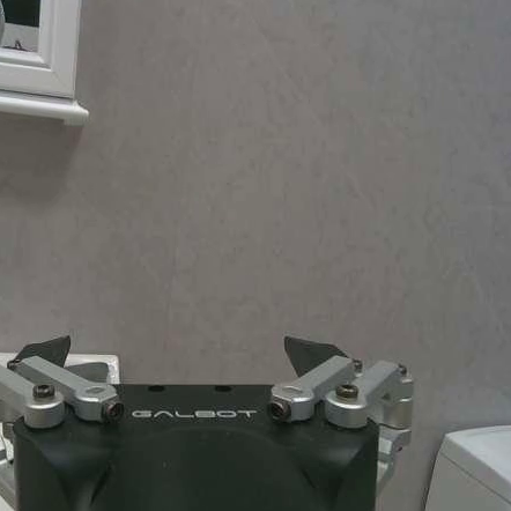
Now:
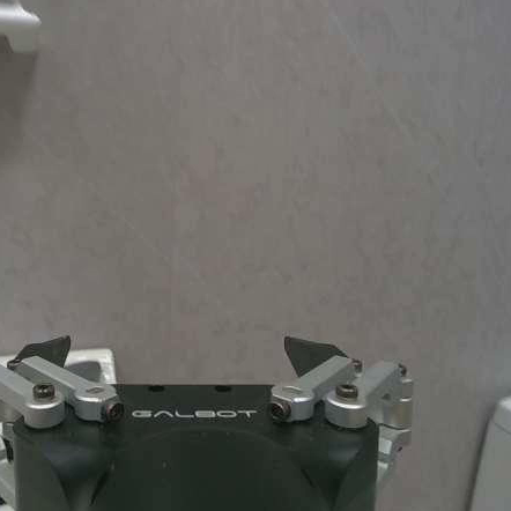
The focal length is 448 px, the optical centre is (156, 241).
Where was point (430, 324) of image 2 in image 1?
[385, 360]
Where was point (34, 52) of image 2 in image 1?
[80, 126]
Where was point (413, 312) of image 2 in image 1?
[370, 349]
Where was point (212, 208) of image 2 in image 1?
[205, 250]
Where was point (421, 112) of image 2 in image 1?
[379, 186]
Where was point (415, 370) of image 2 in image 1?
hidden
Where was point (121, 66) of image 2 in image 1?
[143, 139]
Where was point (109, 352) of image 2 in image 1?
[115, 357]
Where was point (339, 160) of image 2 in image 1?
[310, 219]
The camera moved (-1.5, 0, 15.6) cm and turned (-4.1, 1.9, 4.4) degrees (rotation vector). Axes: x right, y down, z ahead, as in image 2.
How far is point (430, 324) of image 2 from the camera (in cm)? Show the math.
In image 1: (385, 360)
Lens distortion: too large to triangulate
Depth: about 67.8 cm
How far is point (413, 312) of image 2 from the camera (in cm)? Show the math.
In image 1: (370, 349)
Lens distortion: small
Without the rotation = (370, 349) rotated by (4.1, -1.9, -4.4) degrees = (356, 299)
Shift in x = 356 - 413 = -57 px
Pixels from centre = 356 - 156 = 200 px
Depth = (focal length * move right - pixels from centre * move ahead) / shift = (448 * (-1.5) - 200 * 15.6) / (-57) = (-672 - 3120) / (-57) = -3792 / (-57) = 66.5 cm
